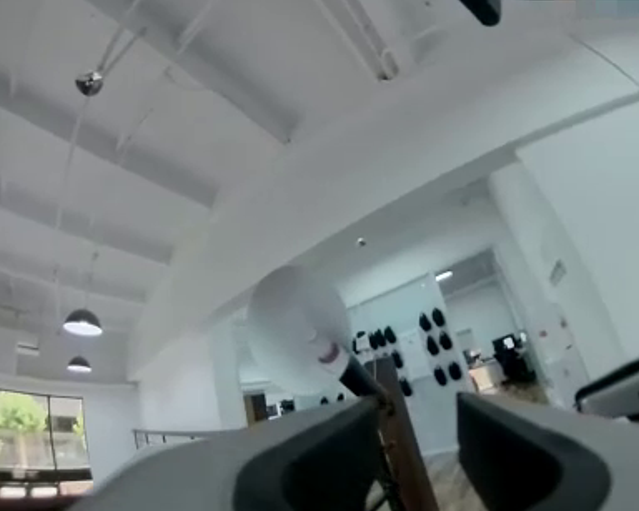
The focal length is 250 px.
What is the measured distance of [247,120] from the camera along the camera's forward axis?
2.96 meters

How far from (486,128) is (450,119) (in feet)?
1.09

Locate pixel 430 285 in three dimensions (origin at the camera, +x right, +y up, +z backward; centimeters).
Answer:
(168.9, -46.4, -362.9)

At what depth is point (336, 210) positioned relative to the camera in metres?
2.14

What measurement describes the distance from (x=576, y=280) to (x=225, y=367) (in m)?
4.18

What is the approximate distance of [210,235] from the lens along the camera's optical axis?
3830 mm

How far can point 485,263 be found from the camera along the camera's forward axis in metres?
3.47

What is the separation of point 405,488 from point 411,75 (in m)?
3.47

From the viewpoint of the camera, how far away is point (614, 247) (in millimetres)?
778

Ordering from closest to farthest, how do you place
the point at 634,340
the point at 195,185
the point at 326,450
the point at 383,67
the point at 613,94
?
the point at 326,450 → the point at 634,340 → the point at 613,94 → the point at 383,67 → the point at 195,185

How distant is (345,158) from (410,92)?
88.7 cm

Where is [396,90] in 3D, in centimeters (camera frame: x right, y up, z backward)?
(65.1, 164.8, -219.8)

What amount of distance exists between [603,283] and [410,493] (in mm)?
1782

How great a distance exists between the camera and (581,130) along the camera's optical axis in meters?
1.02

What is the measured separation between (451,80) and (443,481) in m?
4.15

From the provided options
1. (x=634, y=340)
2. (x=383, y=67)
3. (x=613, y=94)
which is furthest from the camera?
(x=383, y=67)

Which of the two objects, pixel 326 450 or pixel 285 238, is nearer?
pixel 326 450

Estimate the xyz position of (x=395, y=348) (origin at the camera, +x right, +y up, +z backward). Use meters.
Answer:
(1.136, -1.491, -3.715)

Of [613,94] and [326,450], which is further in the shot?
[613,94]

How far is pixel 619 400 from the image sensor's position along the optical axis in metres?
0.09

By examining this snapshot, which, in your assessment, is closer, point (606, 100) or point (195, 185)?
point (606, 100)

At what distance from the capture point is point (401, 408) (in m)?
1.40

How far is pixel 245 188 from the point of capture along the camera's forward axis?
139.32 inches
